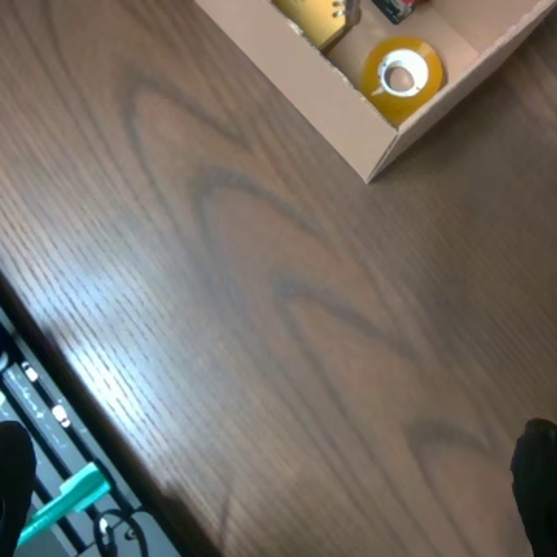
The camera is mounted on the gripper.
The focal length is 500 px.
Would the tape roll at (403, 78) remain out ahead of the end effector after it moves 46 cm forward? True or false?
False.

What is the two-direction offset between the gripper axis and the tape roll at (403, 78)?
9.8 cm right / 5.1 cm up.

